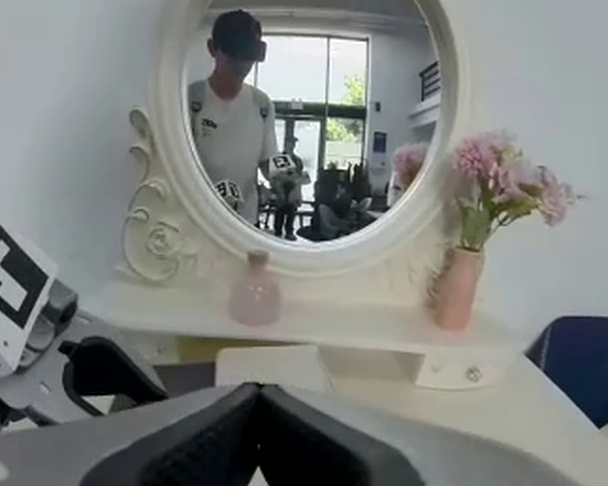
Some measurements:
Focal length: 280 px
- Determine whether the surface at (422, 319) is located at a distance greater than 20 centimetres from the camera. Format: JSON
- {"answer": true}
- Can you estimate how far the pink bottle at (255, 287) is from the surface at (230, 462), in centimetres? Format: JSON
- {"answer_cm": 34.1}
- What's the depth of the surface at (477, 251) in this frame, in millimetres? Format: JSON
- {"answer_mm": 410}
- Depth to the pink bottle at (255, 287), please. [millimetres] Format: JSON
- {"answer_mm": 409}
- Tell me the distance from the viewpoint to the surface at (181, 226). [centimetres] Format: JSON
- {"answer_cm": 45.3}
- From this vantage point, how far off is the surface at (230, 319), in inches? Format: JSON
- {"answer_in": 16.3}
